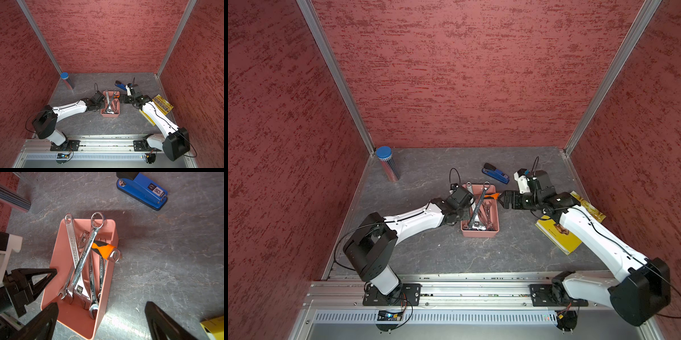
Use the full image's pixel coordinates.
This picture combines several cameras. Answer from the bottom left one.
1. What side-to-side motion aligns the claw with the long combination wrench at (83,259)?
In the left-right direction, the long combination wrench at (83,259) is displaced from the claw by 4.4 cm to the left.
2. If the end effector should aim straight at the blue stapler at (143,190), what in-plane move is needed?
The planar move that aligns the end effector with the blue stapler at (143,190) is 10.6 cm to the right and 11.5 cm up.
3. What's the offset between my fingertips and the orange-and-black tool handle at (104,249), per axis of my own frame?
The gripper-frame move from the fingertips to the orange-and-black tool handle at (104,249) is 0.7 cm to the right, 1.5 cm up and 10.6 cm forward.
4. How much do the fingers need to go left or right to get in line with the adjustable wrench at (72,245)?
The sideways correction needed to align the end effector with the adjustable wrench at (72,245) is 7.5 cm to the left.
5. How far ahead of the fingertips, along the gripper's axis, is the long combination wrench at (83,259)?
The approach depth from the fingertips to the long combination wrench at (83,259) is about 14.8 cm.
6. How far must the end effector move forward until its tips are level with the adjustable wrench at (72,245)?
Only counting the approach direction, the adjustable wrench at (72,245) is forward of the fingertip plane by 17.2 cm.
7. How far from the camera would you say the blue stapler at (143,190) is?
In this image, the depth of the blue stapler at (143,190) is roughly 23.5 cm.
